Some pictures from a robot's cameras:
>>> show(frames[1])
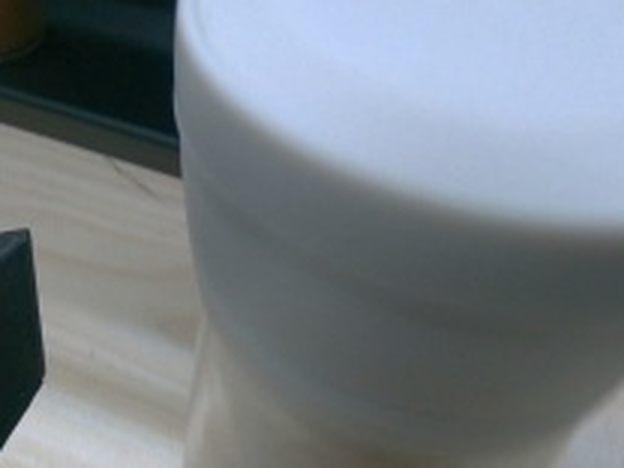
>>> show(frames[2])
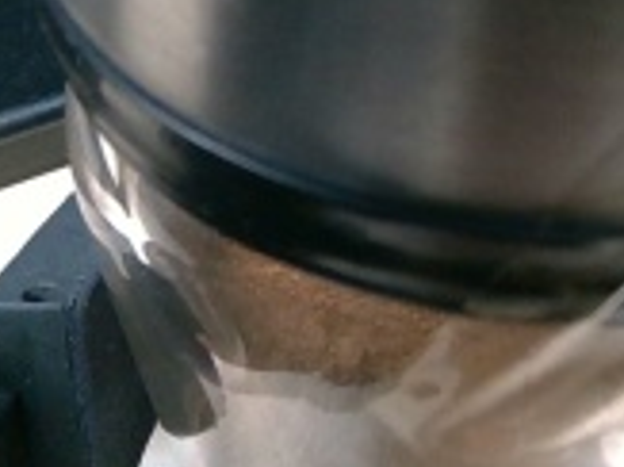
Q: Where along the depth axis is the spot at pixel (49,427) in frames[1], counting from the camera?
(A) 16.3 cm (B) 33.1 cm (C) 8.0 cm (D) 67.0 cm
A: A
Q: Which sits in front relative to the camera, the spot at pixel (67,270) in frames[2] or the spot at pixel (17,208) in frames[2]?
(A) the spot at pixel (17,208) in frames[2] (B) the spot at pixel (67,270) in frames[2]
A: B
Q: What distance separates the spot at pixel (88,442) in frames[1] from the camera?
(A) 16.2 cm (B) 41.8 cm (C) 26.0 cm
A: A
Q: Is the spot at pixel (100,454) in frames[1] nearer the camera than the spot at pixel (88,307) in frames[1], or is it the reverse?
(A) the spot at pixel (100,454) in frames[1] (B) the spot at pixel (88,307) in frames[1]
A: A
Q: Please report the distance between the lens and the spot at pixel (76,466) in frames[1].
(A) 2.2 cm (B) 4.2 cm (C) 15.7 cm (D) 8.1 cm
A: C
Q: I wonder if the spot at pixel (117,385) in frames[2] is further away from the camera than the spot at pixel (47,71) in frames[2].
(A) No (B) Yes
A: A
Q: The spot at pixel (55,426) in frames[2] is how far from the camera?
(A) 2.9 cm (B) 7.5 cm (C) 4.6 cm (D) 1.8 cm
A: B
